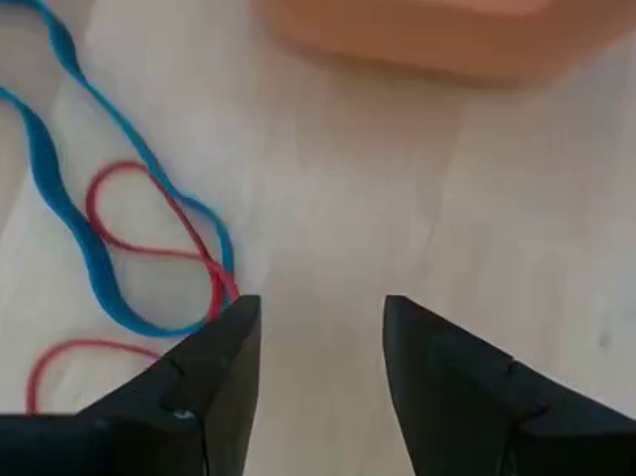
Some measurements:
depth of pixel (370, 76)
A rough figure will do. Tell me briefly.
Pixel (370, 76) appears at a camera distance of 17 cm.
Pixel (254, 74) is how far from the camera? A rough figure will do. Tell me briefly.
In this image, the depth of pixel (254, 74) is roughly 17 cm.
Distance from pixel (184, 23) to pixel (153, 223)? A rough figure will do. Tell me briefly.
Measured point to point, pixel (153, 223) and pixel (184, 23) are 7 cm apart.
